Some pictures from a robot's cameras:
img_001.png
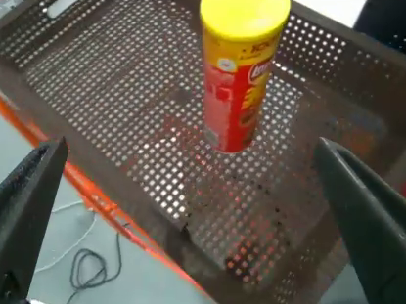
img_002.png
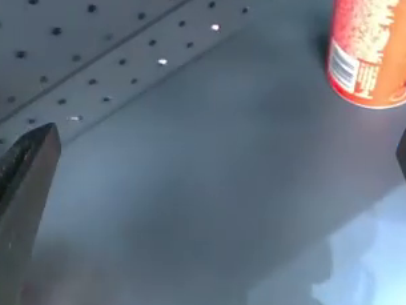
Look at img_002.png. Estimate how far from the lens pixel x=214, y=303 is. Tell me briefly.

Pixel x=214, y=303 sits 10.1 inches from the camera.

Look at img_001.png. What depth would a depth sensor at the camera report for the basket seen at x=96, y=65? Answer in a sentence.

Judging by eye, the basket seen at x=96, y=65 is 19.7 inches from the camera.

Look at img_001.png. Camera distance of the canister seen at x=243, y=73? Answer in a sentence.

The estimated depth of the canister seen at x=243, y=73 from the camera is 12.1 inches.

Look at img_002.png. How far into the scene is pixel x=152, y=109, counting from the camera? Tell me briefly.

The range from the camera to pixel x=152, y=109 is 12.7 inches.

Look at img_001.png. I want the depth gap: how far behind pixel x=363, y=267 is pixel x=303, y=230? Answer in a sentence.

Measured from the camera, pixel x=303, y=230 sits behind pixel x=363, y=267 by 11.9 inches.

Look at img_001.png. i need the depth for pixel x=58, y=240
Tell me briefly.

From the lens, pixel x=58, y=240 is about 44.1 inches away.

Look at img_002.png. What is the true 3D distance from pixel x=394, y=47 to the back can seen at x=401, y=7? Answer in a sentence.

Between pixel x=394, y=47 and the back can seen at x=401, y=7, the distance is 1.1 inches.

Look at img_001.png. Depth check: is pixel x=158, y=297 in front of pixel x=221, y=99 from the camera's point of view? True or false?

false

